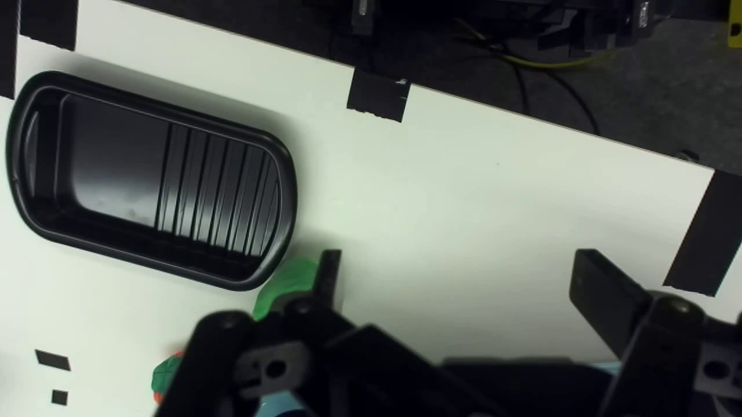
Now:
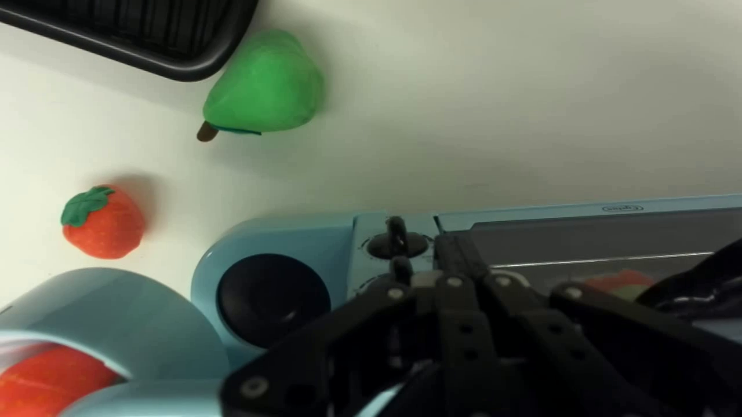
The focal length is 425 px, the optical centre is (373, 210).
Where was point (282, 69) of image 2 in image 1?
hidden
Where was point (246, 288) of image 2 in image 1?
out of view
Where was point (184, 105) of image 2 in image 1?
[237, 296]
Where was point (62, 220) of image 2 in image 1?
[153, 387]
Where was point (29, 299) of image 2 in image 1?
out of view
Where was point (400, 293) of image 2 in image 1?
on the gripper
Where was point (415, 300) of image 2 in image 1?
on the gripper
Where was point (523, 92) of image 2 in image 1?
[489, 284]
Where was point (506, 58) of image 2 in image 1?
[473, 261]
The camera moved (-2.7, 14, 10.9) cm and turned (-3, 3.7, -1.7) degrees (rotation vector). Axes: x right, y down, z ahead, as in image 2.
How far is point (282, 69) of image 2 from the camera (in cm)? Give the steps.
Match in image 1: hidden, so can't triangulate
Depth by eye ~ 25.1 cm
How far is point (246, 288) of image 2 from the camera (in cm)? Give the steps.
Match in image 1: out of view, so can't triangulate
Depth by eye ~ 32.2 cm
